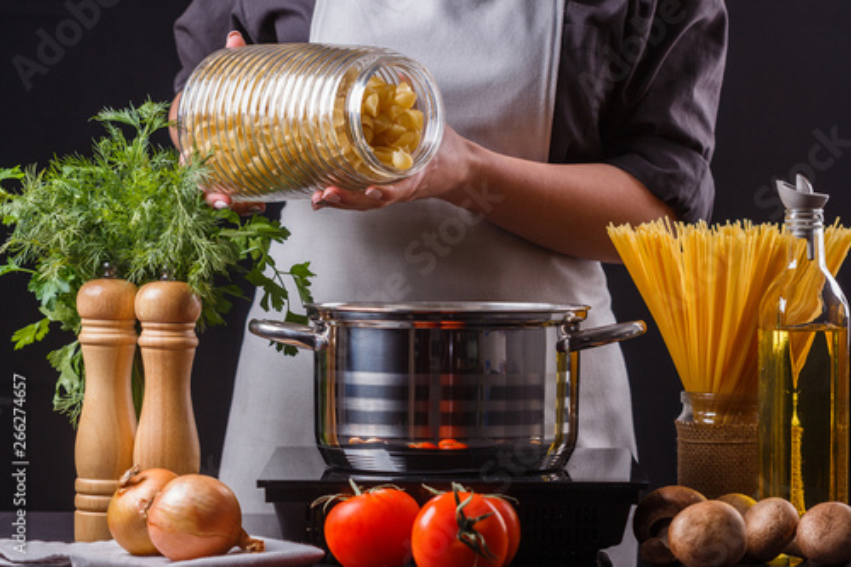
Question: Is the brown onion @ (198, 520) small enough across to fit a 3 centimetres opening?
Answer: no

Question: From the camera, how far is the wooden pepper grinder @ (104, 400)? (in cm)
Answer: 142.5 centimetres

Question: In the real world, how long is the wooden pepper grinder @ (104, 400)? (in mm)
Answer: 219 millimetres

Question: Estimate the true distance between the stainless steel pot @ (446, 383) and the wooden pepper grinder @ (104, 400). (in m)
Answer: 0.288 metres

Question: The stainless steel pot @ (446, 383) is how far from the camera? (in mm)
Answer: 1389 millimetres

